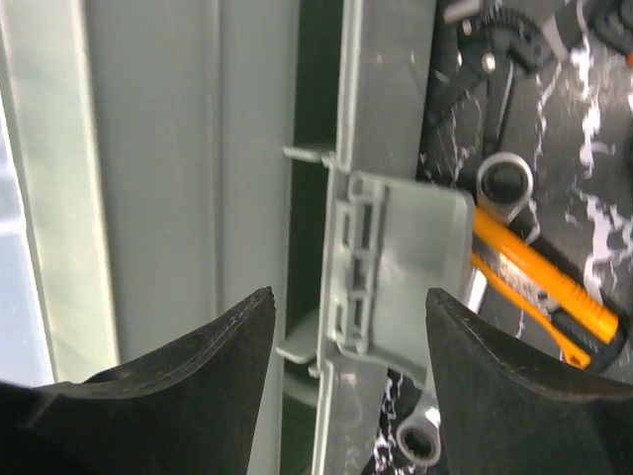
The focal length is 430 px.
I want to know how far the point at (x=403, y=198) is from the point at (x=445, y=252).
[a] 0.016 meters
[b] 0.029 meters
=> b
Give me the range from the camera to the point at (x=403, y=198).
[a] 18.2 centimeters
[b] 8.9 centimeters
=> a
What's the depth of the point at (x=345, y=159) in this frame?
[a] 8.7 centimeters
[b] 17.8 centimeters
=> b
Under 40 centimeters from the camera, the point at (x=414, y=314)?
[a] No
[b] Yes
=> b
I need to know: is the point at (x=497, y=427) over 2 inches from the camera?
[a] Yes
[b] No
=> a
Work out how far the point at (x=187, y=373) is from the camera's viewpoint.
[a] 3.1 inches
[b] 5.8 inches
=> a
